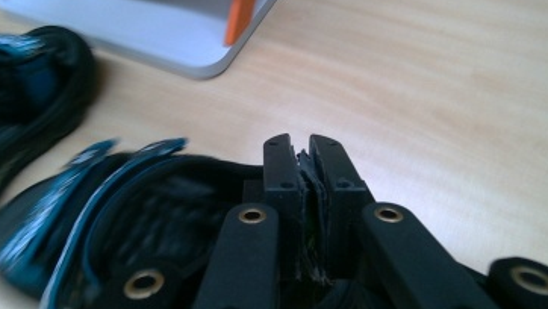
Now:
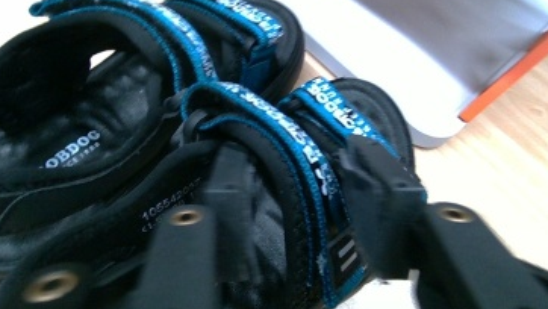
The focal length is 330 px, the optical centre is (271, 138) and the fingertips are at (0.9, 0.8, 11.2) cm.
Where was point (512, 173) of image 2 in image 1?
[283, 66]
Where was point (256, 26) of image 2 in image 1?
[6, 46]
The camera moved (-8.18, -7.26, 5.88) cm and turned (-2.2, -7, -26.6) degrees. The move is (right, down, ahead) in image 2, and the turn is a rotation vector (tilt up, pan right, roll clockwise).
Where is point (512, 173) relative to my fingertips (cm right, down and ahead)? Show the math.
In image 1: (283, 66)
Lens distortion: small
Without the rotation = (283, 66) rotated by (2.2, 7, 26.6) degrees = (358, 74)
Shift in x = 358 - 512 = -154 px
Pixels from centre = 358 - 271 = 87 px
Depth = (focal length · move right - pixels from centre · move ahead) / shift = (330 · (-8.18) - 87 · 5.88) / (-154) = (-2699.4 - 511.56) / (-154) = -3210.96 / (-154) = 20.9 cm
Right of the camera ≈ 15.5 cm
Down from the camera ≈ 2.2 cm
Offset = (right, down, depth) - fingertips = (15.5, 2.2, 20.9) - (0.9, 0.8, 11.2) = (14.6, 1.4, 9.7) cm
Between the fingers? no
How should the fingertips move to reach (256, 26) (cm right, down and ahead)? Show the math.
In image 1: (6, 46)
Lens distortion: small
Without the rotation = (6, 46) rotated by (2.2, 7, 26.6) degrees = (127, -54)
Shift in x = 127 - 256 = -129 px
Pixels from centre = 127 - 271 = -144 px
Depth = (focal length · move right - pixels from centre · move ahead) / shift = (330 · (-8.18) - (-144) · 5.88) / (-129) = (-2699.4 - (-846.72)) / (-129) = -1852.68 / (-129) = 14.4 cm
Right of the camera = (x - centre x) · depth / focal length = (256 - 271) · 14.4 / 330 = -0.7 cm
Down from the camera = (y - centre y) · depth / focal length = (26 - 138) · 14.4 / 330 = -4.9 cm
Offset = (right, down, depth) - fingertips = (-0.7, -4.9, 14.4) - (0.9, 0.8, 11.2) = (-1.6, -5.7, 3.2) cm
Between the fingers? no
